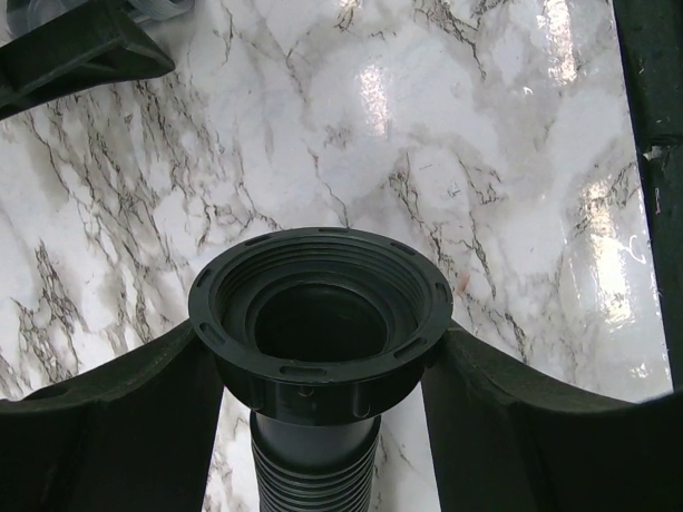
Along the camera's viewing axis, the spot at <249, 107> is 0.255 metres out.
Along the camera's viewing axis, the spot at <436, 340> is 0.107 metres out.
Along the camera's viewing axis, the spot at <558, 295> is 0.224 metres out.
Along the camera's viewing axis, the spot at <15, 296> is 0.331 metres out.
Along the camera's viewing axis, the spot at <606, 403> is 0.069 metres out.
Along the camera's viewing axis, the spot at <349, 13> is 0.232 metres out.
